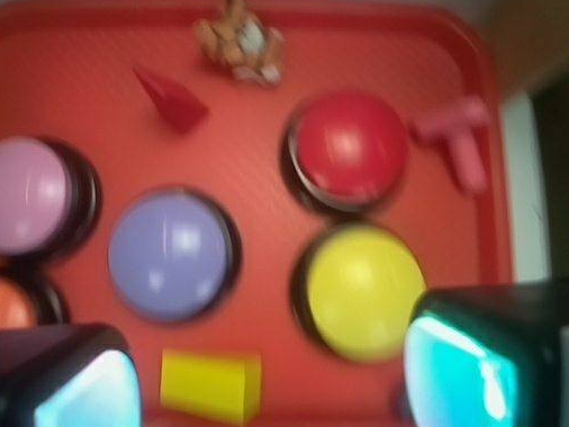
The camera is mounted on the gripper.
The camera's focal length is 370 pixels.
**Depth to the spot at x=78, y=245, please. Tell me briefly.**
Around 24cm.

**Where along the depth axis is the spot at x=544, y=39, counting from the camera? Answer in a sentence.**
I'd estimate 22cm.

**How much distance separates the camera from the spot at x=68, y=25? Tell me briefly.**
About 27cm from the camera.

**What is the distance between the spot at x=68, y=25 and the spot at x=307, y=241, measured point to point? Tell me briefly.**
approx 24cm

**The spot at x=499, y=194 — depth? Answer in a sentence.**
It's roughly 25cm from the lens.

